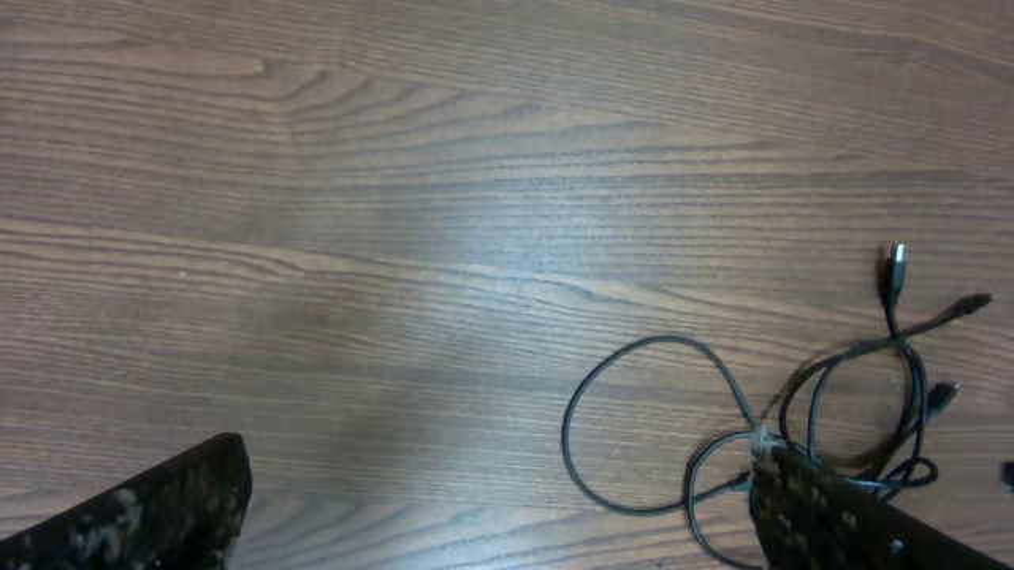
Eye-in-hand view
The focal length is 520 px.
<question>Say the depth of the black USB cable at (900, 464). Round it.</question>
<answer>40 centimeters</answer>
